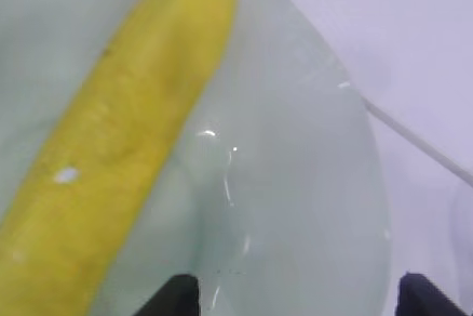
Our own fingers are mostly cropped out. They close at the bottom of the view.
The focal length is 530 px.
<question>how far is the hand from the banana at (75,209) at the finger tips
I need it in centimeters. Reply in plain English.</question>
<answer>Around 8.1 cm, I'd say.</answer>
